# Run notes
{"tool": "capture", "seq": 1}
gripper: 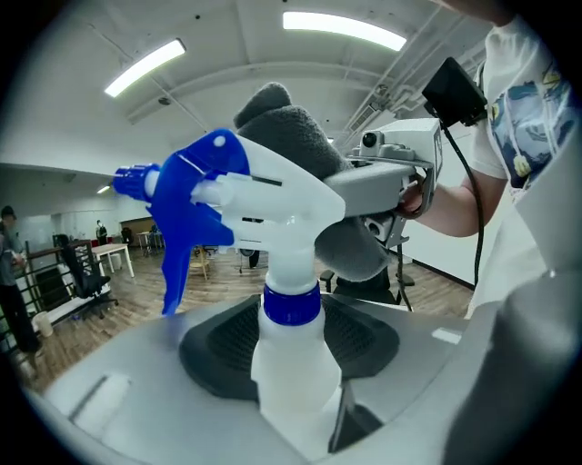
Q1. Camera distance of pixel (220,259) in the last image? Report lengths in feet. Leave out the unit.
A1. 10.6

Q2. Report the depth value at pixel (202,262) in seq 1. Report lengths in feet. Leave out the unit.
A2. 7.0

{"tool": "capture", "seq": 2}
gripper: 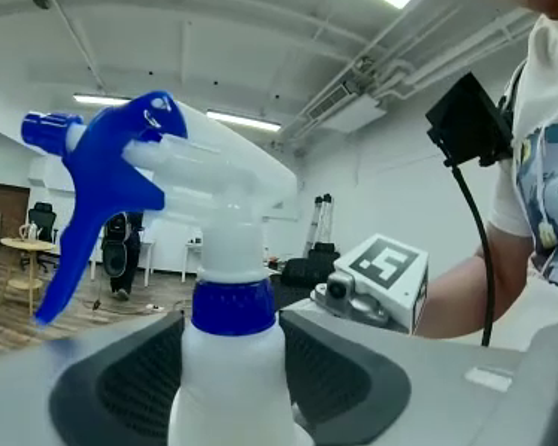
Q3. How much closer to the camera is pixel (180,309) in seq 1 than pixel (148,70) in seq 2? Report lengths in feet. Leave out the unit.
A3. 4.0

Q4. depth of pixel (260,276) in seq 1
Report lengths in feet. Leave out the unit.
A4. 7.5

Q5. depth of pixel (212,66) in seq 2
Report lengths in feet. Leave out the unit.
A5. 8.6

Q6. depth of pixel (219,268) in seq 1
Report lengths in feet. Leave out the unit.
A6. 8.7

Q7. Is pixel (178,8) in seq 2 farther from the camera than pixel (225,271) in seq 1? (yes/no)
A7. no

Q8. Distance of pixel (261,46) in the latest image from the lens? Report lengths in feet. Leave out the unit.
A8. 7.6

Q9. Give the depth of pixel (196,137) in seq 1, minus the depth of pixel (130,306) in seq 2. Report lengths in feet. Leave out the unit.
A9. 1.6

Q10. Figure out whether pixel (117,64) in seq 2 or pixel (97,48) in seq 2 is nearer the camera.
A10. pixel (97,48) in seq 2

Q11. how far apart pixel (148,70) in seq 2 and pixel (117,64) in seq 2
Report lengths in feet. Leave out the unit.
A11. 1.7

